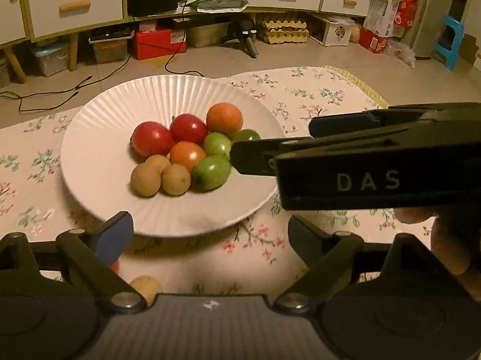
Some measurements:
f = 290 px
width of the smaller orange fruit located at 224,119 in scene (centimetres) = 3.5
distance the white ribbed plate located at 99,163 to the smaller orange fruit located at 224,119 (centimetres) = 12.3
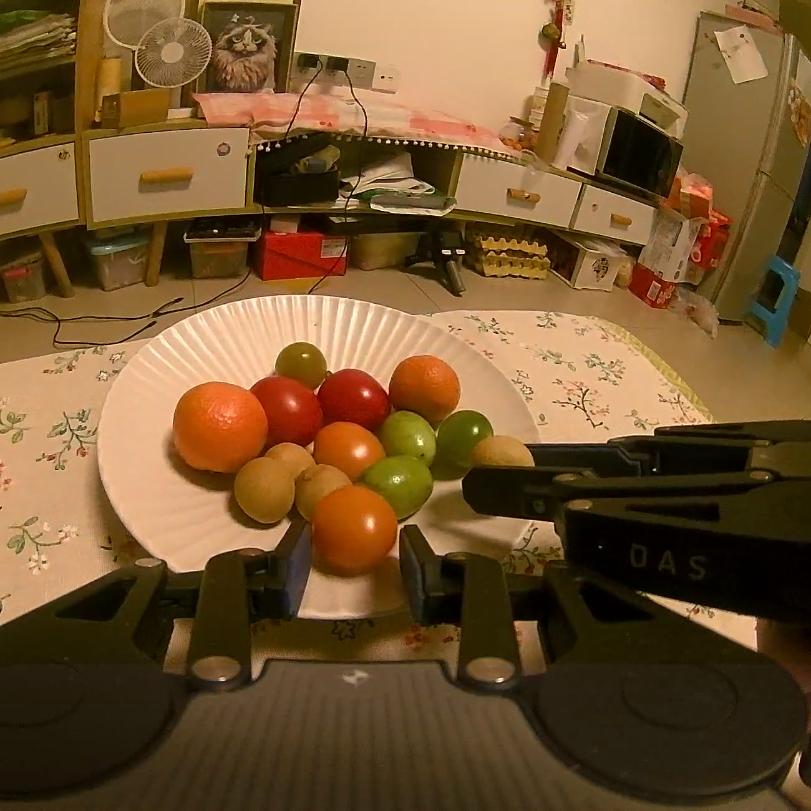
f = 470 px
width of the tan fruit located at 262,485 in scene (centimetres) = 2.4
distance the orange fruit located at 221,423 to the tan fruit located at 262,485 (centimetres) = 3.0
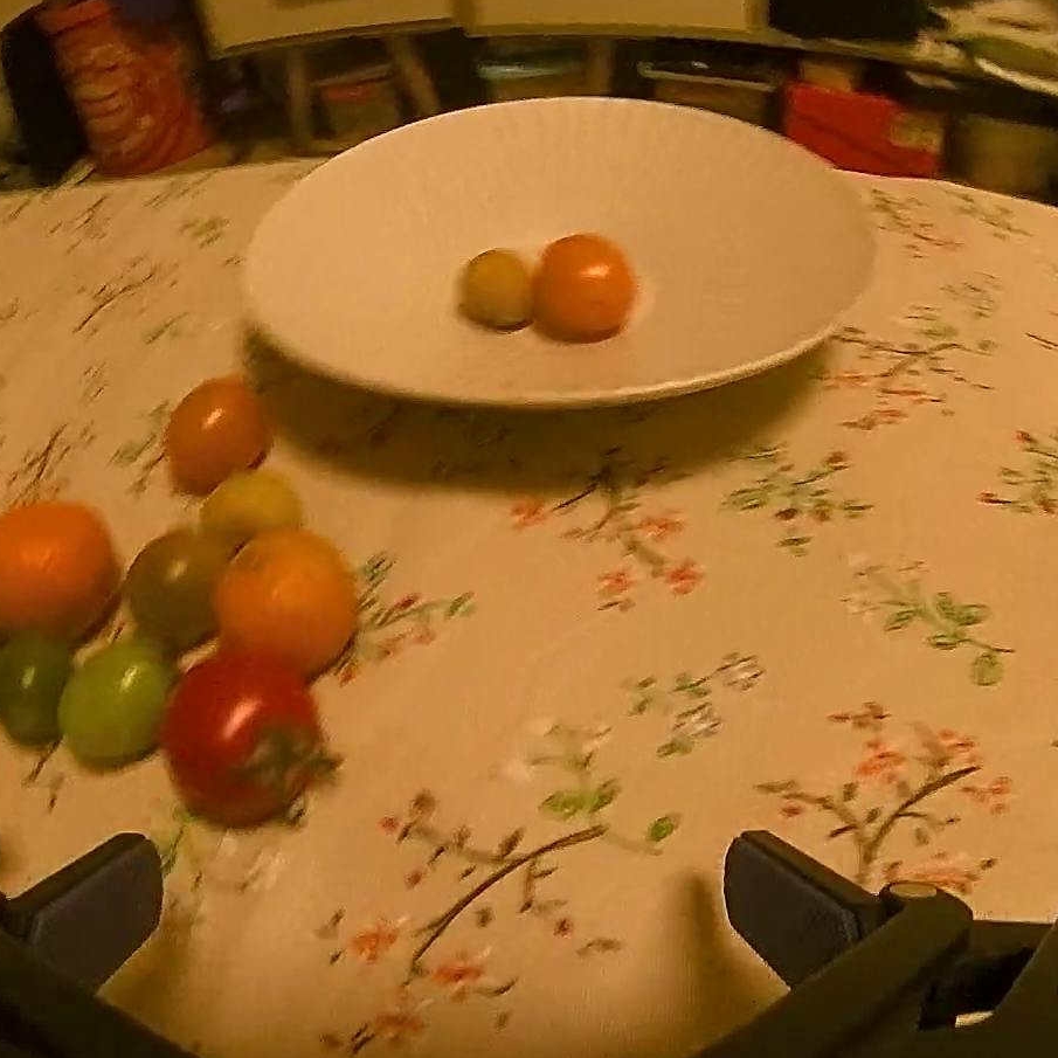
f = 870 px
distance the orange egg-shaped fruit located at 43,569 to the orange tomato located at 284,590 (centimetres) = 7.0
